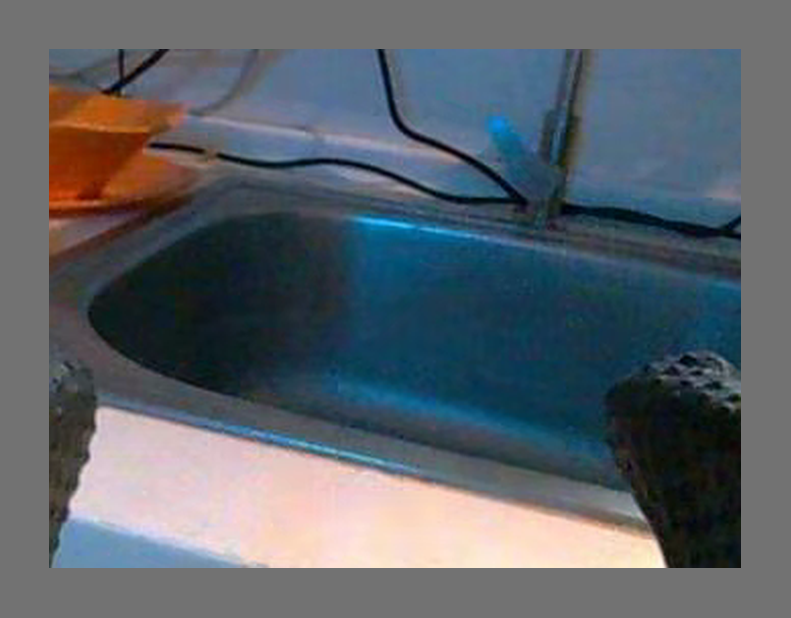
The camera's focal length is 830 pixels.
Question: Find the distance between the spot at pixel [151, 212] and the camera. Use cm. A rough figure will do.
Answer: 53 cm

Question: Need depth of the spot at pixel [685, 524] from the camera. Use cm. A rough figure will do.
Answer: 9 cm

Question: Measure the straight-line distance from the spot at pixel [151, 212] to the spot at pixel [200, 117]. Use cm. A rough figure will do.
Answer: 20 cm

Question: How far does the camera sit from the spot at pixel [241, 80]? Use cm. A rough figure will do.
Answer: 69 cm

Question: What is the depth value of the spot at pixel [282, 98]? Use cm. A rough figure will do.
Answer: 69 cm

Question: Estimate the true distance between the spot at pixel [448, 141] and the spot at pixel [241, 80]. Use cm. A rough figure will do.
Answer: 18 cm

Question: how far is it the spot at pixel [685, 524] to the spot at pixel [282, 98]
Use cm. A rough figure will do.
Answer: 65 cm

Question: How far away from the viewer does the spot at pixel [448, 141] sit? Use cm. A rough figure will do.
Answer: 67 cm

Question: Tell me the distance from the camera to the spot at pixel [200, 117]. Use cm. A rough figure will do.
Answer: 71 cm

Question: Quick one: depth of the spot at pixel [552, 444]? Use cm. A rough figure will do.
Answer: 62 cm

